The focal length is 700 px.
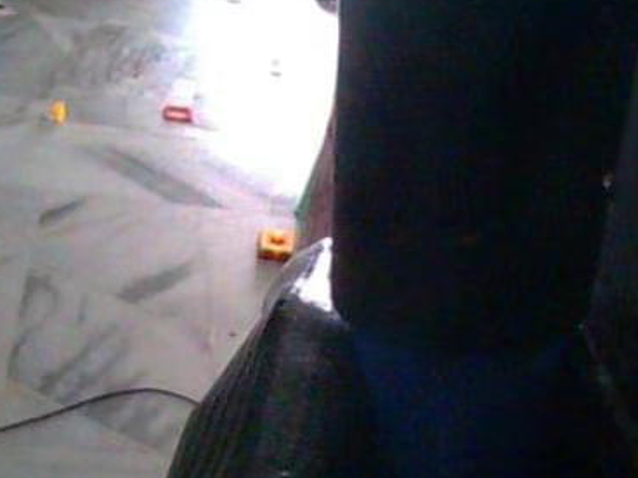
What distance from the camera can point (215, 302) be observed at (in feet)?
4.224

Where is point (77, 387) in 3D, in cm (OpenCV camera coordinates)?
(-35.7, 22.0, 108.1)

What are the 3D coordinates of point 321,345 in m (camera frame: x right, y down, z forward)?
(0.000, 0.010, 0.064)

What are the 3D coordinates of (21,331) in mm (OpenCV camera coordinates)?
(-466, 145, 1151)

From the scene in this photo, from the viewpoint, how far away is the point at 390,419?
6.6 centimetres

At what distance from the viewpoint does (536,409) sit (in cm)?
6.4

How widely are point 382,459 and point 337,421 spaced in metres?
0.012

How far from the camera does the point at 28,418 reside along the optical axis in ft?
3.353

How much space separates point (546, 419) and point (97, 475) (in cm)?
99.9

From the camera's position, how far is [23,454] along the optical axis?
0.975 metres

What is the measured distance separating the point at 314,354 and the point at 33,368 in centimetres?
113.2

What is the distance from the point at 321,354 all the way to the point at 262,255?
1354 mm

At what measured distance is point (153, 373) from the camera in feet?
3.703

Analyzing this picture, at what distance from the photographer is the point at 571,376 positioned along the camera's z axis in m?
0.065

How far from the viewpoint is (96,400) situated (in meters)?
1.067

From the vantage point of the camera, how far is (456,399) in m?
0.063
